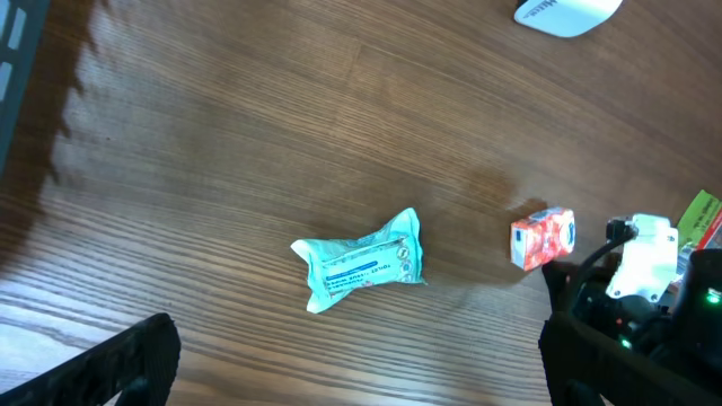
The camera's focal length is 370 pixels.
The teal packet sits 0.242 metres from the gripper's fingertips.
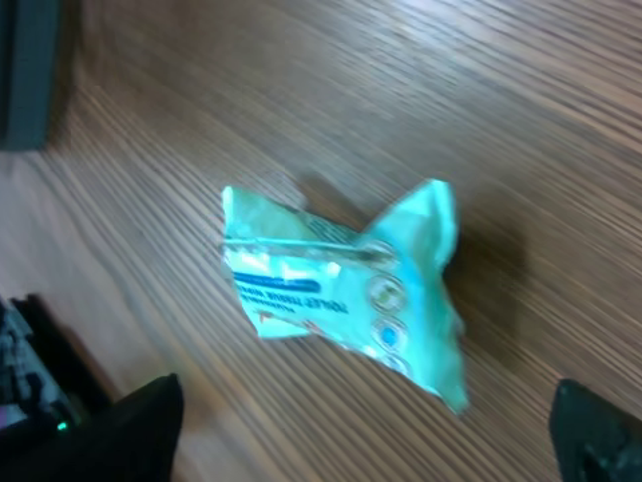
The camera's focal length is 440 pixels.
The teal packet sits 0.068 metres from the gripper's fingertips.
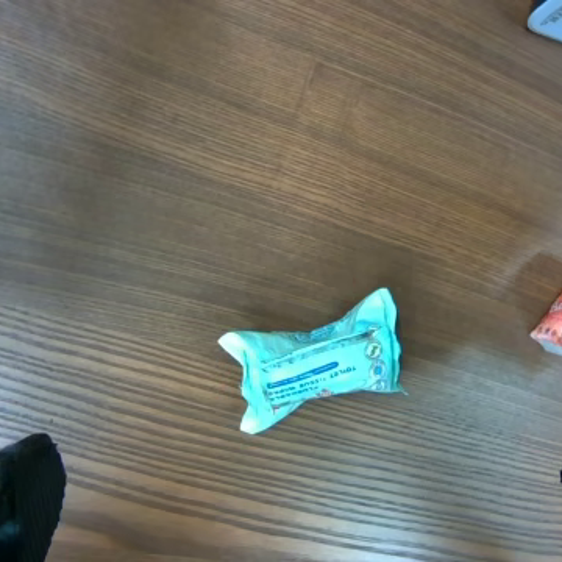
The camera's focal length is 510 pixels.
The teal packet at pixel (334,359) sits 0.242 metres from the gripper's fingertips.
